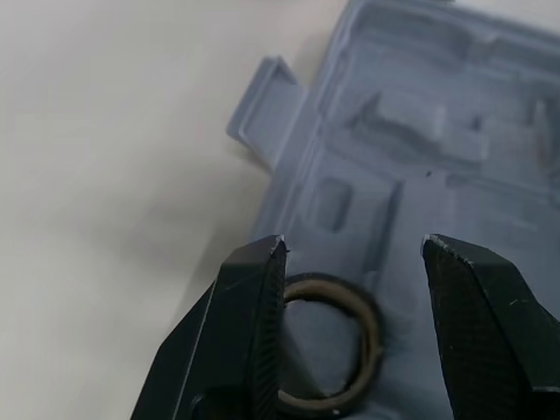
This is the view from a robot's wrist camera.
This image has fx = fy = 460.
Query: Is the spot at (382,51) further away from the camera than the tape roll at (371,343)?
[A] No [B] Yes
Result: B
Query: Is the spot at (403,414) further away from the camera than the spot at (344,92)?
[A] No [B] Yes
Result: A
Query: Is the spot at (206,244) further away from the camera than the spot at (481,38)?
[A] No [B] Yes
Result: A
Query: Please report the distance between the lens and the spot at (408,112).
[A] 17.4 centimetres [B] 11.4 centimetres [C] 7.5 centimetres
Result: A
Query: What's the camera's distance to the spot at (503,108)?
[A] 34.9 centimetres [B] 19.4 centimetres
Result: B
